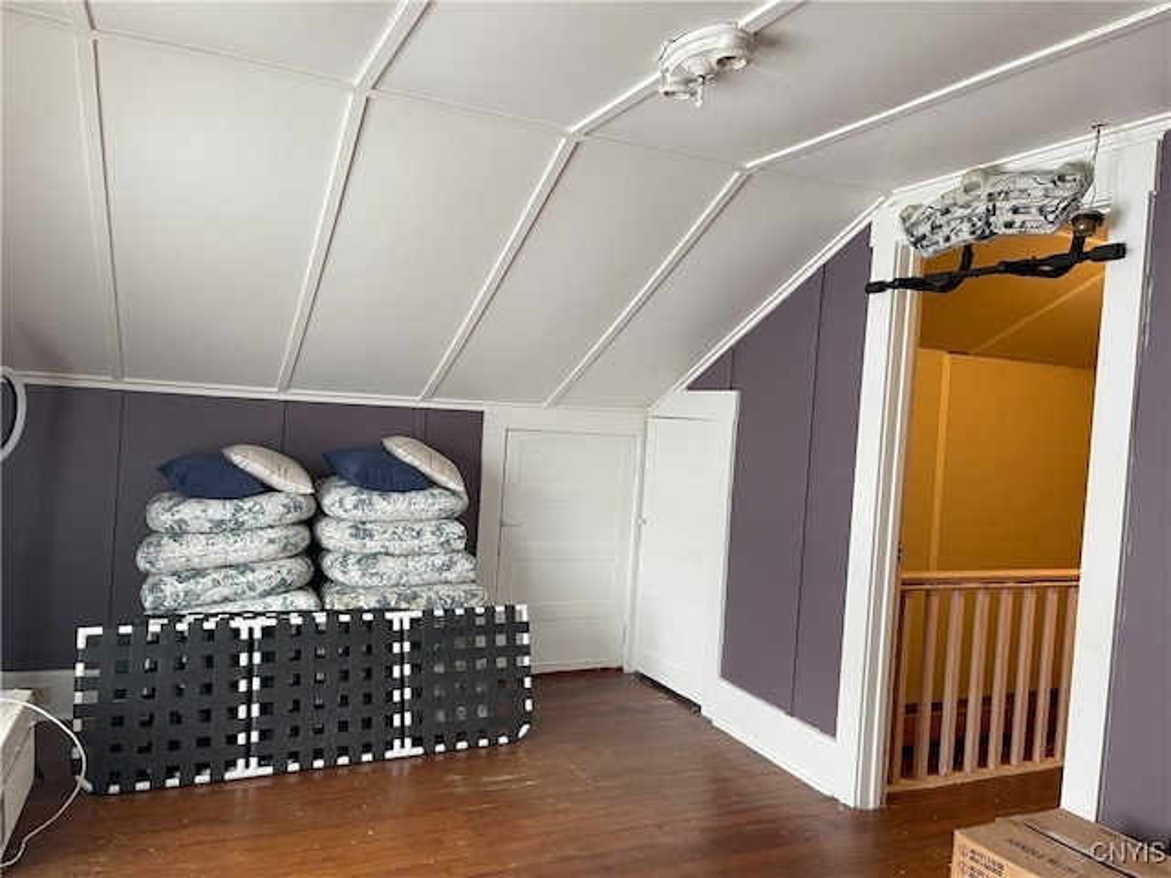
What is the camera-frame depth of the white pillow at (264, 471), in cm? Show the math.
Edges: (227, 446), (313, 492)
True size parallel to the image plane ~ 43.2 cm
Size in the image = sqrt((313 - 227)**2 + (492 - 446)**2) = 98 px
Focal length ~ 900 px
Depth = focal length * true size / size in the image = 900 * 43.2 / 98 = 396.7 cm
